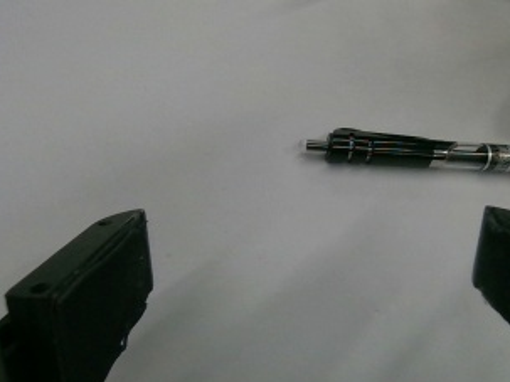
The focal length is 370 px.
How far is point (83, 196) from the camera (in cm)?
13.6
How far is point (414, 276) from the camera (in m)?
0.129
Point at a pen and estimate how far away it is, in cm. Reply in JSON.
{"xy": [354, 147], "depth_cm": 14.9}
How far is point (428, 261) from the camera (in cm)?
13.3
